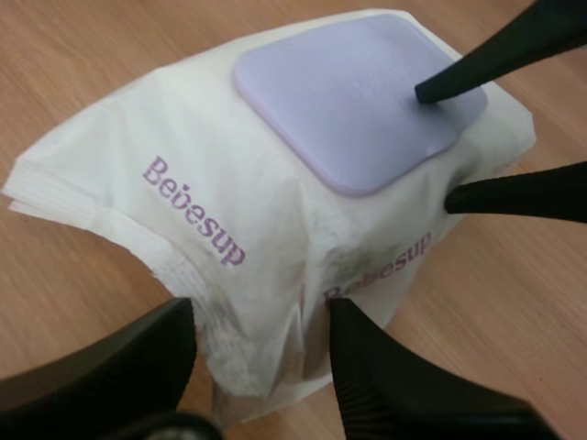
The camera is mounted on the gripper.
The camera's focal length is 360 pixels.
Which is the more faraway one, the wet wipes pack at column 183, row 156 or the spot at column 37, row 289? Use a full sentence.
Of the pair the wet wipes pack at column 183, row 156 and the spot at column 37, row 289, the one farther out is the spot at column 37, row 289.

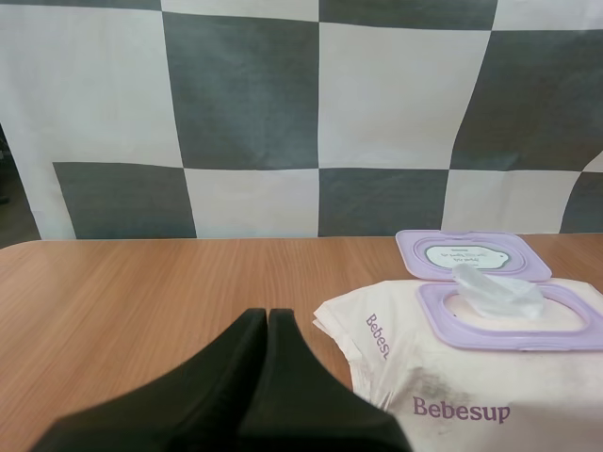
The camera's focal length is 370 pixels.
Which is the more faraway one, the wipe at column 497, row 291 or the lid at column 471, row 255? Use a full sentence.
Of the pair the wipe at column 497, row 291 and the lid at column 471, row 255, the one farther out is the lid.

